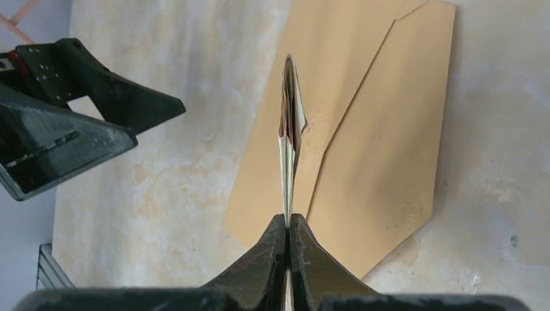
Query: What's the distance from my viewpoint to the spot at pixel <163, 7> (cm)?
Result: 42.3 centimeters.
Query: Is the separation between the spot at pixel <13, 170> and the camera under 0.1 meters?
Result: No.
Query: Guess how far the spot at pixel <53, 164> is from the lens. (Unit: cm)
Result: 24.4 centimeters.
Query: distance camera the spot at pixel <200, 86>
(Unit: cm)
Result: 36.3 centimeters.
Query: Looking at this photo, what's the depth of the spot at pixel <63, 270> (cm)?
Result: 64.7 centimeters.
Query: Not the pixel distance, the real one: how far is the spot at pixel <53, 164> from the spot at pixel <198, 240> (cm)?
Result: 15.4 centimeters.
